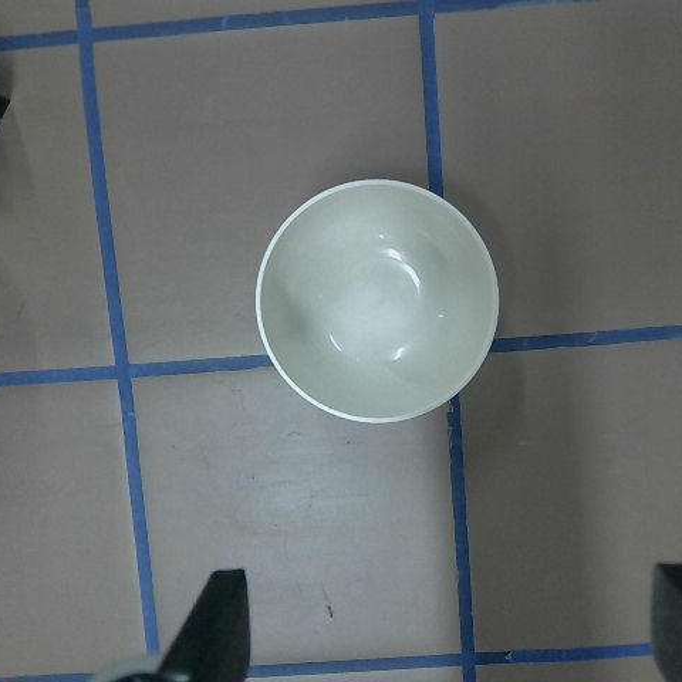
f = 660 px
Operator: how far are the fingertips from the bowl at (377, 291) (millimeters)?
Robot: 331 mm.
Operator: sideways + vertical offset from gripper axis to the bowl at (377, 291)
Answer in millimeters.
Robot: Left: 27 mm; up: 59 mm.
